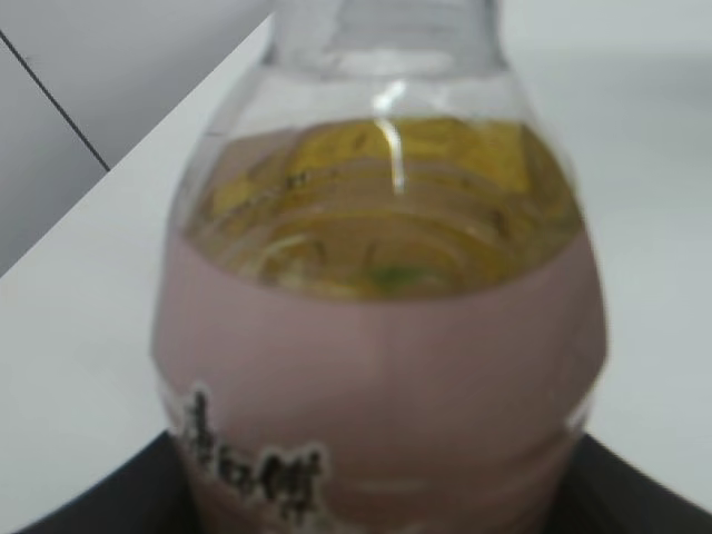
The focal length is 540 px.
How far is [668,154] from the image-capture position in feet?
1.18

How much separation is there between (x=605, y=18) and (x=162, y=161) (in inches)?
15.71

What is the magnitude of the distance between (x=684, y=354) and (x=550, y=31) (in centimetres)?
31.5

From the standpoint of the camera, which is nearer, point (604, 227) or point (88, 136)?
point (604, 227)

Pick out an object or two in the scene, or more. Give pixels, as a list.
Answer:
- bottle (378, 368)

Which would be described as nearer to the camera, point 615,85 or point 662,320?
point 662,320

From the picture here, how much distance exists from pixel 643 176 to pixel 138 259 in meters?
0.35

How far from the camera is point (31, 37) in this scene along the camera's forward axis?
18.72 inches

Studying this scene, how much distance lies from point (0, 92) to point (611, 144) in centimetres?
49.5

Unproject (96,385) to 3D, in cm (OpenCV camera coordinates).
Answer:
(-16.3, 8.3, 34.2)

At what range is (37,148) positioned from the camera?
1.699 ft

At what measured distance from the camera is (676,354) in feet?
0.91

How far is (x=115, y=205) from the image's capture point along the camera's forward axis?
452 mm

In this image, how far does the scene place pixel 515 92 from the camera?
0.45 metres

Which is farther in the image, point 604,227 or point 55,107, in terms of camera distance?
point 55,107

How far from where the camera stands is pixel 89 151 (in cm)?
55.6

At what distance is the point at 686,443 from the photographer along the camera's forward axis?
0.819 ft

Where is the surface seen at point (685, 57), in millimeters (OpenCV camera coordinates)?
(246, -147, 414)
